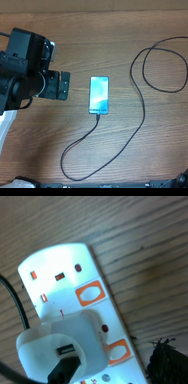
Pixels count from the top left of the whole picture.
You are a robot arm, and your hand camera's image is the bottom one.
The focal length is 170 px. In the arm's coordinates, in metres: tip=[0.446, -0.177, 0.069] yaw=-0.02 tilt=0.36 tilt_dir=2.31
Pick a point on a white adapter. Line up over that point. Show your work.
White adapter: at (63, 349)
Spot straight below the gripper: (77, 338)
Gap right in the picture ~ -0.010 m
Gap up in the picture ~ -0.009 m
Picture right, in the arm's axes = (cos(yaw), sin(yaw)) = (cos(-0.02), sin(-0.02)) = (1.000, -0.020)
Picture up, in the arm's axes = (-sin(yaw), cos(yaw)) = (0.020, 1.000)
Move = gap right * picture right + gap up * picture up = -0.010 * (1.000, -0.020) + (-0.009) * (0.020, 1.000) = (-0.010, -0.009) m
Goal = tip + move = (0.446, -0.177) + (-0.010, -0.009) = (0.436, -0.186) m
Distance to move = sqrt((-0.010)**2 + (-0.009)**2) = 0.013 m
Lined up already (within 0.02 m)? 0.013 < 0.02, so yes
